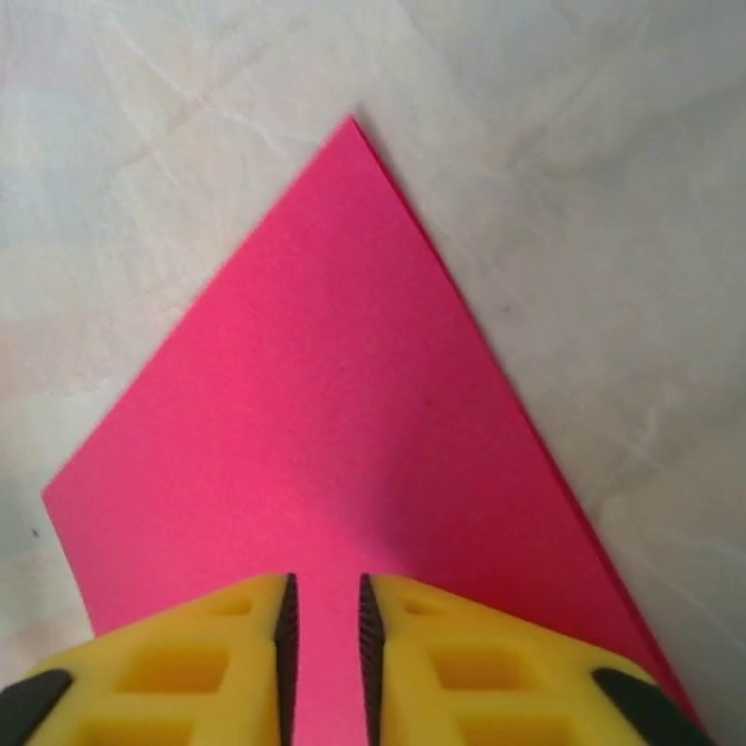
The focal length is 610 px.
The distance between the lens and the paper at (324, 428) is 105 millimetres.
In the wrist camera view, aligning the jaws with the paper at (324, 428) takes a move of 1 millimetre left and 18 millimetres up.
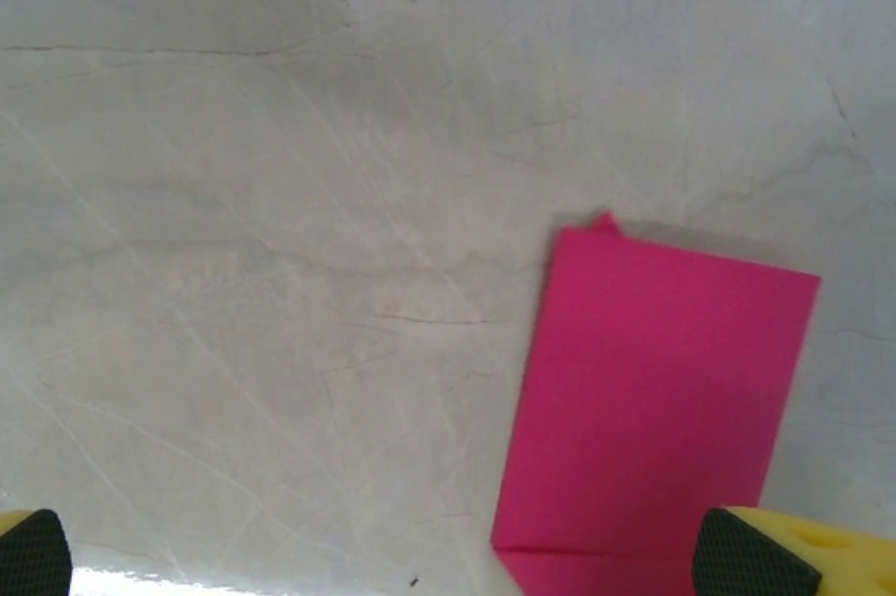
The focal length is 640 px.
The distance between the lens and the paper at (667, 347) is 194 millimetres.
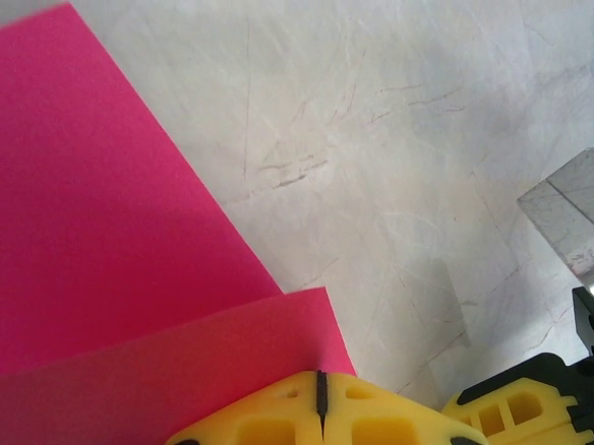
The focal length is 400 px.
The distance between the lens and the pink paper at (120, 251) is 74 millimetres.
